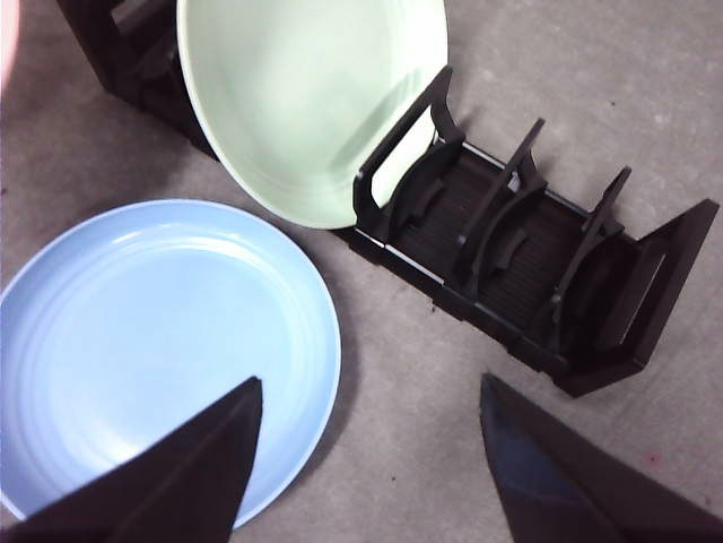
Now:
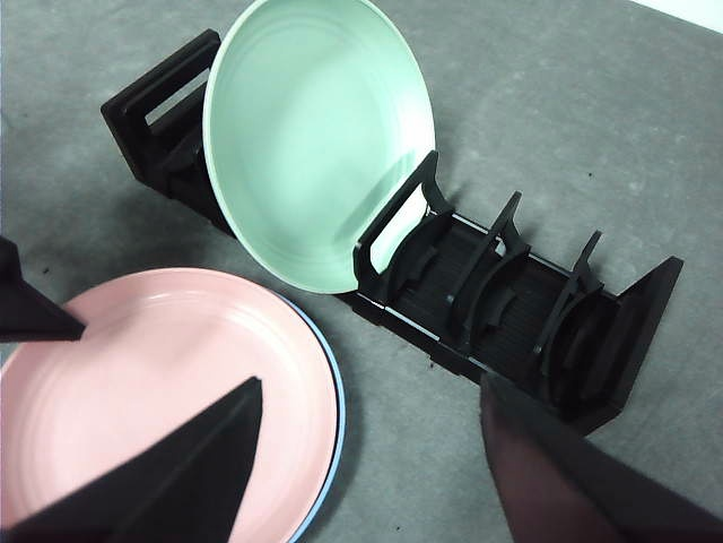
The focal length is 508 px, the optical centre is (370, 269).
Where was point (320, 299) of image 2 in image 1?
[313, 234]
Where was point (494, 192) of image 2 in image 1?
[508, 120]
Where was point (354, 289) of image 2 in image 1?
[352, 224]
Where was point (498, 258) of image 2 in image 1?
[511, 195]
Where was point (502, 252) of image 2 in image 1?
[515, 188]
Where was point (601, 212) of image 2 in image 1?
[623, 146]
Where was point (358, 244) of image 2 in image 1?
[360, 174]
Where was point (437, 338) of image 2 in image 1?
[442, 281]
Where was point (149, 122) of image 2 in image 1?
[117, 20]
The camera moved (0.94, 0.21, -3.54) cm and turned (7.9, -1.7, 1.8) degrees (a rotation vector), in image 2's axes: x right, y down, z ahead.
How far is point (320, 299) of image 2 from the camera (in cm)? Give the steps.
Match in image 1: (313, 234)
Lens distortion: small
Corrected for the turn = (313, 234) rotated by (-7.9, 1.7, -1.8) degrees = (328, 306)
Parallax in x = 328 - 320 = 8 px, too small to triangulate
Depth by eye ≈ 38.9 cm
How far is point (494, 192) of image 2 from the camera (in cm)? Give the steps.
Match in image 1: (508, 120)
Lens distortion: small
Corrected for the turn = (508, 120) rotated by (-7.9, 1.7, -1.8) degrees = (516, 188)
Parallax in x = 516 - 494 = 22 px
Pixels from centre = 516 - 370 = 146 px
Depth = (focal length × move right - pixels from centre × move ahead) / parallax = (508 × 0.94 - 146 × (-3.54)) / 22 = (477.52 - (-516.84)) / 22 = 994.36 / 22 = 45.2 cm
